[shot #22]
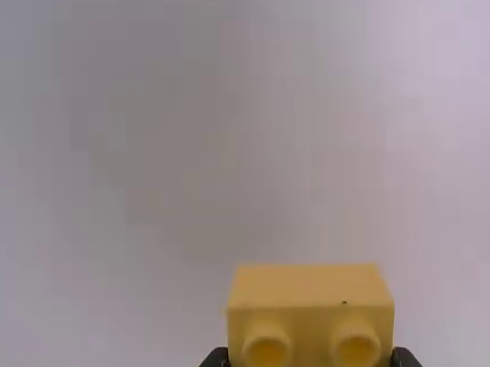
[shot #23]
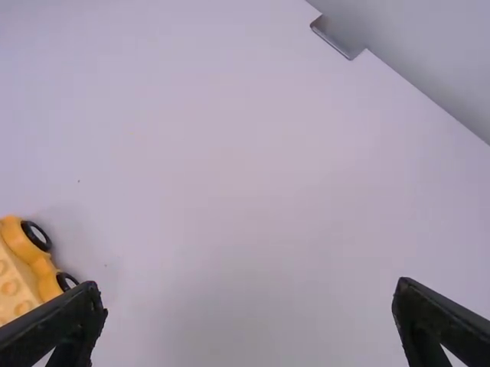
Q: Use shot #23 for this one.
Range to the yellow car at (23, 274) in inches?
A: 7.5
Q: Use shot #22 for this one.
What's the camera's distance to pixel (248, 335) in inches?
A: 3.2
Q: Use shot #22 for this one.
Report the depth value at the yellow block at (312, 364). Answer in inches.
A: 3.3
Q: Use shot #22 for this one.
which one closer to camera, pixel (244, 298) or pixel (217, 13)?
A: pixel (244, 298)
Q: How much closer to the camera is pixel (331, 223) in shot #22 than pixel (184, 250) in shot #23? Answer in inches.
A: 3.3
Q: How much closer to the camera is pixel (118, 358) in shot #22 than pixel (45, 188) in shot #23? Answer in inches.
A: 1.9
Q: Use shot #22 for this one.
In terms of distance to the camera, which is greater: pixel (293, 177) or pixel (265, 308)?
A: pixel (293, 177)
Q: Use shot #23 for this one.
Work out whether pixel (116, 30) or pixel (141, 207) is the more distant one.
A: pixel (116, 30)
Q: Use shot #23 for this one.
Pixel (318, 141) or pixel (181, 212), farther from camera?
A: pixel (318, 141)
